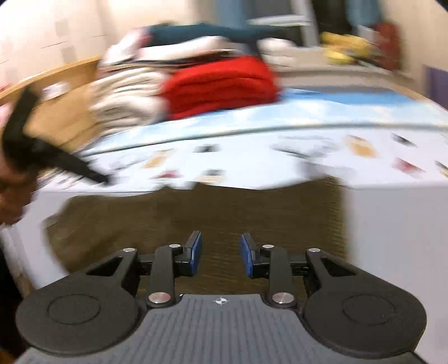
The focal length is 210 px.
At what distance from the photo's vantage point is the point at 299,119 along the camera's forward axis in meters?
0.699

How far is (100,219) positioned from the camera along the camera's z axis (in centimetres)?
40.3

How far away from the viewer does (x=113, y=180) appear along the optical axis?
0.632 metres

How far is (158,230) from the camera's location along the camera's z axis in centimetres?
34.4

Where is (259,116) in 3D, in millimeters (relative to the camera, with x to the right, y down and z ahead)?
(147, -289, 802)

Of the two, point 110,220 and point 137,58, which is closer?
point 110,220

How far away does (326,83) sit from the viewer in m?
1.167

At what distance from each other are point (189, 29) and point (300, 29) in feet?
4.618

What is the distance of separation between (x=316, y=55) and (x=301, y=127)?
1.555 m

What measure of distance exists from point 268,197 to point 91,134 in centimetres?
144.3

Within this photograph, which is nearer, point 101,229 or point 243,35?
point 101,229

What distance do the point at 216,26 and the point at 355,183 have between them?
3.614 feet

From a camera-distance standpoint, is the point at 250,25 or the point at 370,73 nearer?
the point at 370,73

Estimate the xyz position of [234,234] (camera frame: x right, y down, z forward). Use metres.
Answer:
(0.016, 0.065, 0.293)

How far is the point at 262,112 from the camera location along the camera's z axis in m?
0.826

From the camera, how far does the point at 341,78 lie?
3.622 ft

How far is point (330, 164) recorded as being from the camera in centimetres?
44.0
